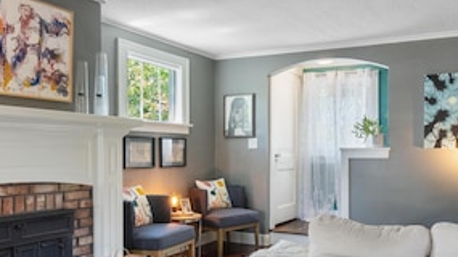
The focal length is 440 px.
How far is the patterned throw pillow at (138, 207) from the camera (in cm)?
409.4
